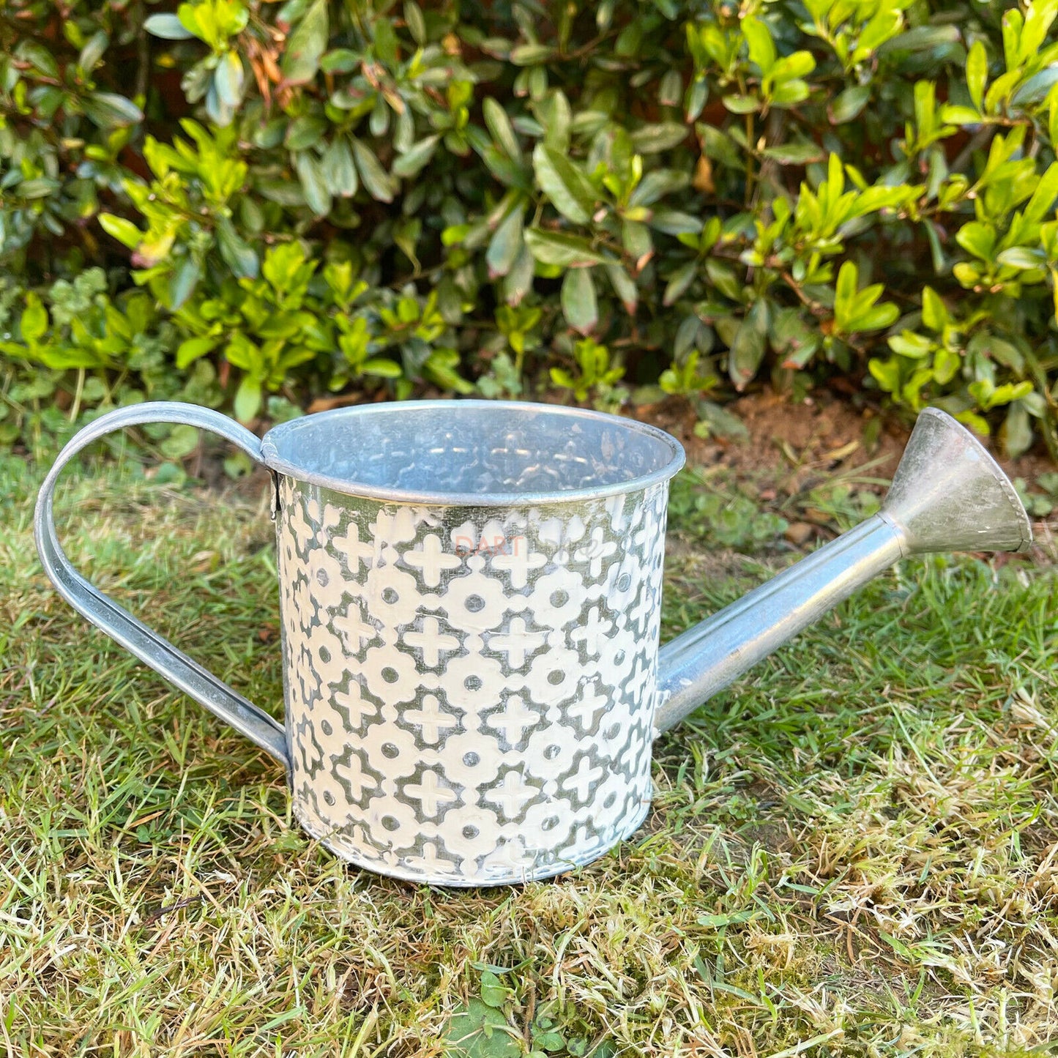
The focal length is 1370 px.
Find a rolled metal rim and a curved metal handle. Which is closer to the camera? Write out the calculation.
Rolled metal rim: at (468, 497), depth: about 39.1 cm
Curved metal handle: at (121, 617), depth: about 46.0 cm
Comparison: 39.1 < 46.0
Closer to the camera: rolled metal rim
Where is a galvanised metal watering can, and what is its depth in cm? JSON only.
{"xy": [503, 615], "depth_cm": 40.8}
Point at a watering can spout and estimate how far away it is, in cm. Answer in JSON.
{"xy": [832, 573], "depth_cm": 49.0}
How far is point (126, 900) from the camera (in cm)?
42.9
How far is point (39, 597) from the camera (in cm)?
59.5
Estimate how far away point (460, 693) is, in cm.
41.4
